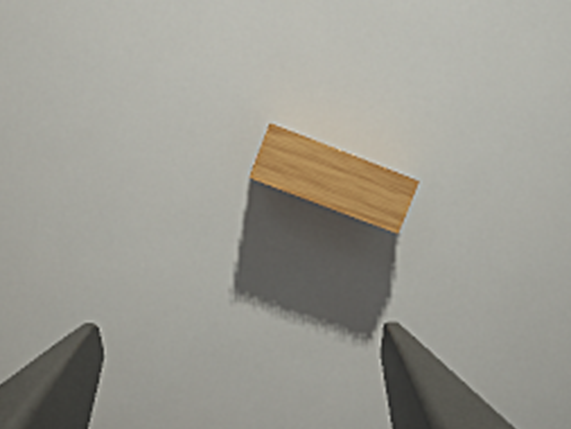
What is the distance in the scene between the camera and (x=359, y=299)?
0.905ft

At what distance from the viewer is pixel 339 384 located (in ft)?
0.93

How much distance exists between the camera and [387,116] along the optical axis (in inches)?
10.27

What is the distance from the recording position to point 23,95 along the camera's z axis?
25.3 centimetres

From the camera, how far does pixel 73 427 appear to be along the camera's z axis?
116 mm

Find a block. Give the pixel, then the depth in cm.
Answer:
[332, 179], 23.8 cm

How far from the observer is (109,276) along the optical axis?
0.27 m

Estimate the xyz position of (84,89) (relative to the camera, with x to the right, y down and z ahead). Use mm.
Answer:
(-98, -60, 253)

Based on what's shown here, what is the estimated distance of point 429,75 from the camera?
0.26 metres

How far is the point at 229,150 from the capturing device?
0.857 ft

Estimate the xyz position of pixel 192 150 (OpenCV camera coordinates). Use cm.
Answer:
(-4.4, -3.0, 26.0)
